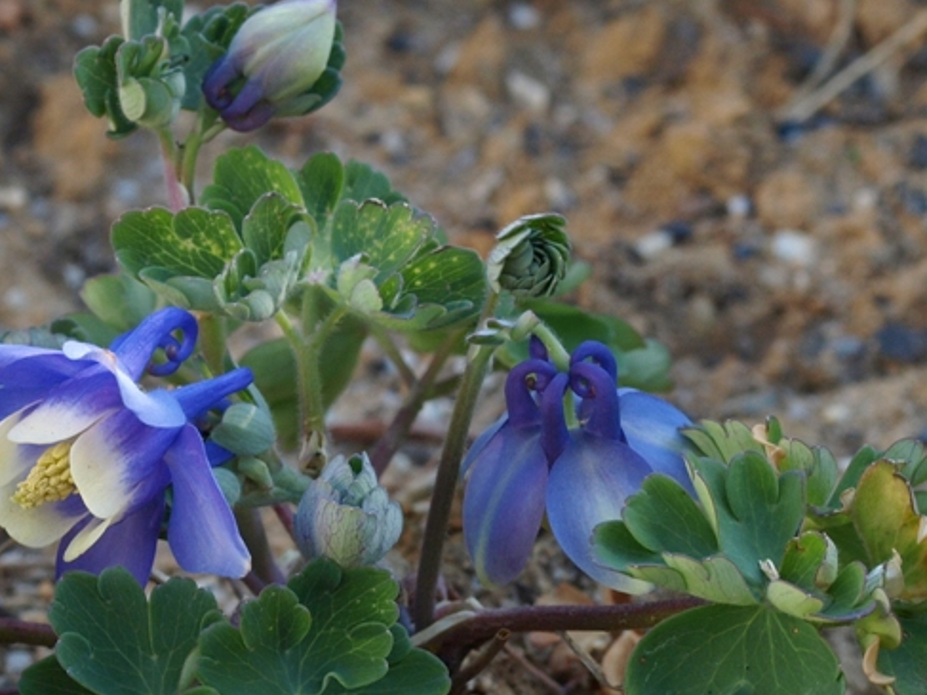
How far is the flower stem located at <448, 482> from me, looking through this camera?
roughly 320 mm
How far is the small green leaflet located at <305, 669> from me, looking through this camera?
roughly 295 mm
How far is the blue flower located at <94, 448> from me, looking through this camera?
roughly 294 mm
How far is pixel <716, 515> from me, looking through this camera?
roughly 290 mm
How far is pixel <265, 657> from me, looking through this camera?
roughly 294 mm
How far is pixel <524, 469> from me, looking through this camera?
roughly 313 mm
